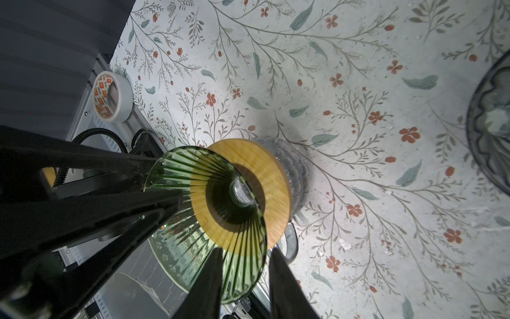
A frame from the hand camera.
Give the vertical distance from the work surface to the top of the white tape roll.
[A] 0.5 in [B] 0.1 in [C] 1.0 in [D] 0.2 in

C

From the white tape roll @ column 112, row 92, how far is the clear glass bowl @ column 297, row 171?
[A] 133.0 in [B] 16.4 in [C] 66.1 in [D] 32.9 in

B

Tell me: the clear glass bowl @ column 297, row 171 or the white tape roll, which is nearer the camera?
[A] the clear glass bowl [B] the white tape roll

A

